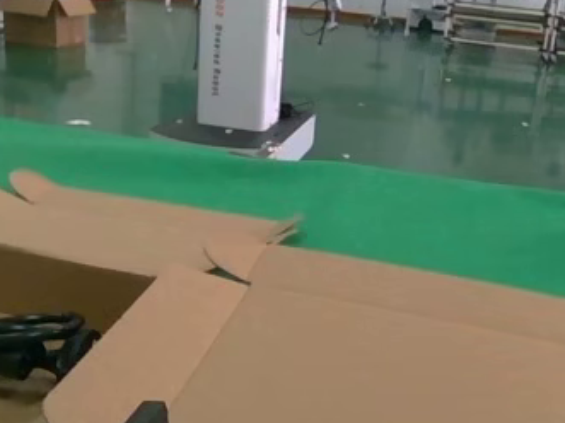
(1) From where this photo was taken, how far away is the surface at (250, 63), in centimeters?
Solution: 253 cm
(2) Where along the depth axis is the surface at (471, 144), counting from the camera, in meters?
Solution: 3.58 m
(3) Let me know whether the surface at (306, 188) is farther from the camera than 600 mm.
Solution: Yep
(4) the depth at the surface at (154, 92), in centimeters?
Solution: 418 cm
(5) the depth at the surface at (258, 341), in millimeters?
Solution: 419 mm
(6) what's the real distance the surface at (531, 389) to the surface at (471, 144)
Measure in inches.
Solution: 132 in
